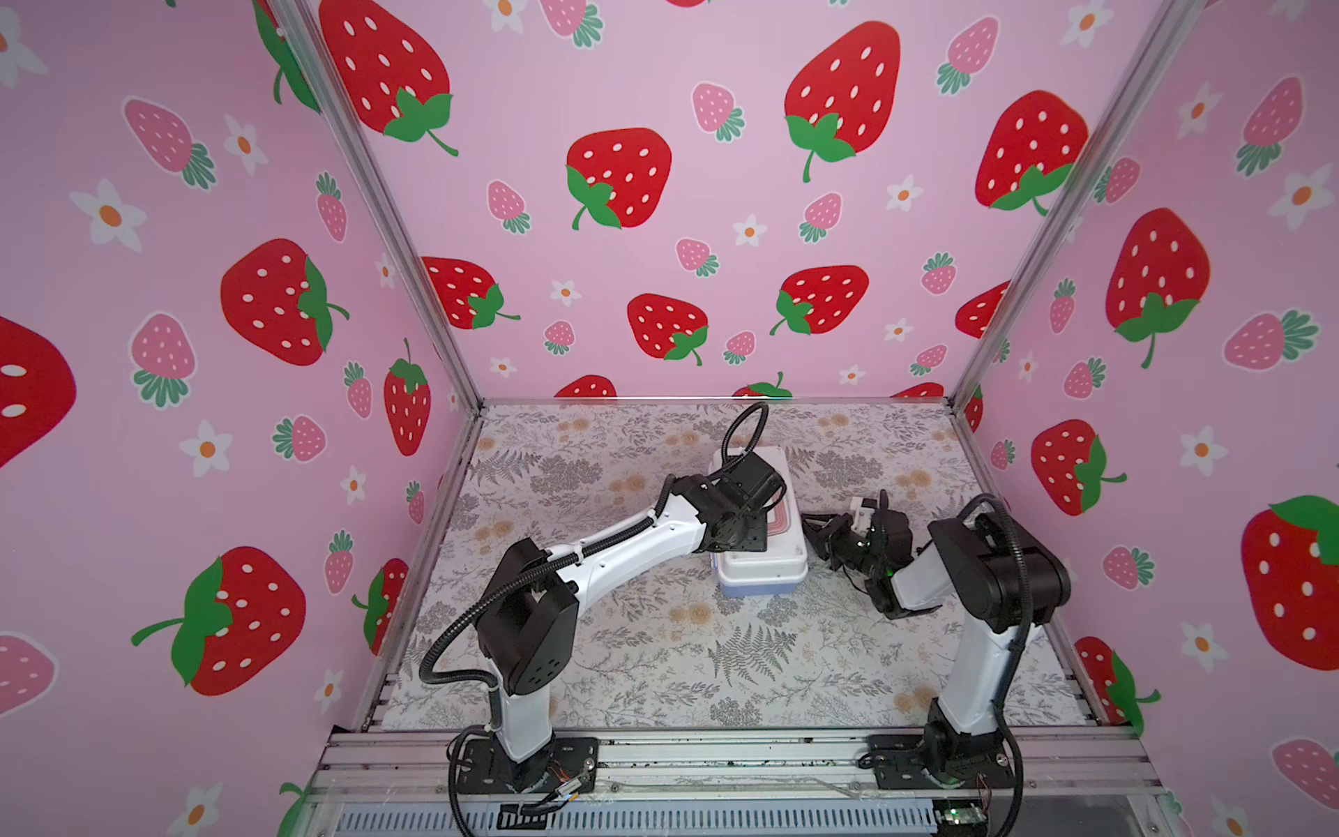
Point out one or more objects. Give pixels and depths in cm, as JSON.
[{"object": "aluminium base rail frame", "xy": [811, 758], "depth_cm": 77.2}]
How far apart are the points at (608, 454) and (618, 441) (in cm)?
4.3
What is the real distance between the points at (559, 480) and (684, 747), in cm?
57.2
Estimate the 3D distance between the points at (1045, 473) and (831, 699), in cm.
60.8
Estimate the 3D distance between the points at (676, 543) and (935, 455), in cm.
81.1
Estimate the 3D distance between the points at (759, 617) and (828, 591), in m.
0.140
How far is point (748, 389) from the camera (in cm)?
124.9
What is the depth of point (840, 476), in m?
1.105
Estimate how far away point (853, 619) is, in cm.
90.0
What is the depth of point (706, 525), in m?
0.583
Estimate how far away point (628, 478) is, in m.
1.100
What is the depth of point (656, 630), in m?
0.892
